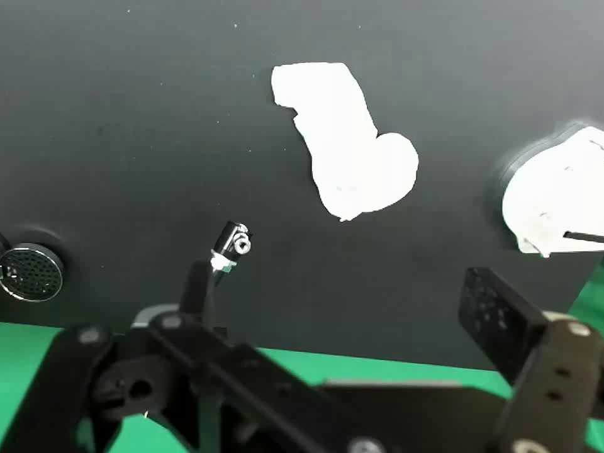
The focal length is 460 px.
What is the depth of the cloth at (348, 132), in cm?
63.4
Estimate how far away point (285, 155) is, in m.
0.610
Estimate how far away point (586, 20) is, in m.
0.544
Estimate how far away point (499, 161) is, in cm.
62.8
